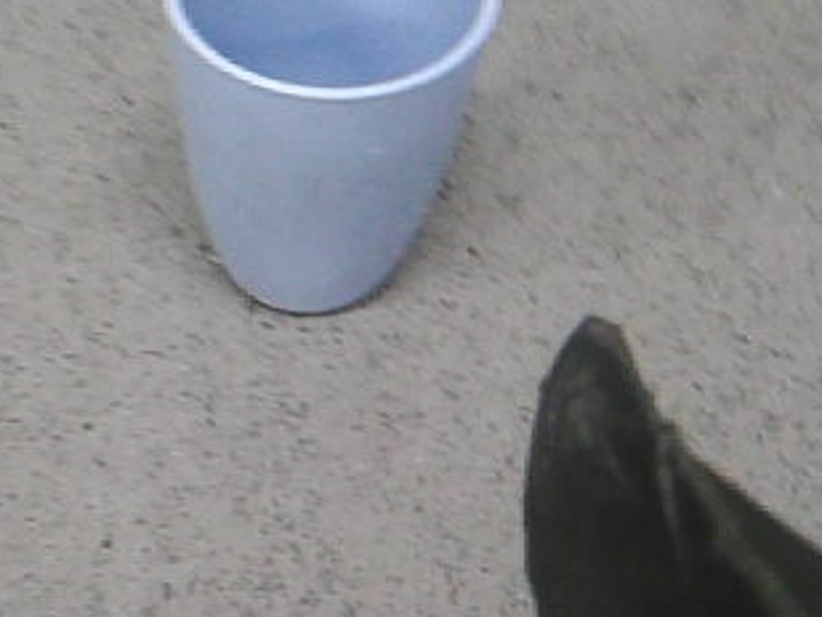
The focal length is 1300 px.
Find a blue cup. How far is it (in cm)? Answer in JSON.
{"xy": [333, 3], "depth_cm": 35.3}
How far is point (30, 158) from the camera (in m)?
0.410
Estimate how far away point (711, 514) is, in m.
0.087
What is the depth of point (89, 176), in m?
0.405
